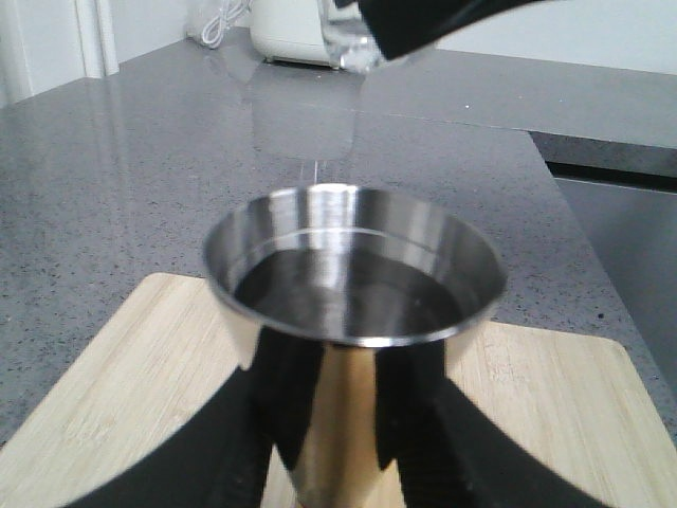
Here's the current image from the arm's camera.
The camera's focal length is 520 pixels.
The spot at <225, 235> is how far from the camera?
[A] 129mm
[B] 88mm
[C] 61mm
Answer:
[B]
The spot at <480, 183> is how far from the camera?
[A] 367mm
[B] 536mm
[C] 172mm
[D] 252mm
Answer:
[B]
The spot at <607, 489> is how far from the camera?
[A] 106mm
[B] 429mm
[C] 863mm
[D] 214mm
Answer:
[D]
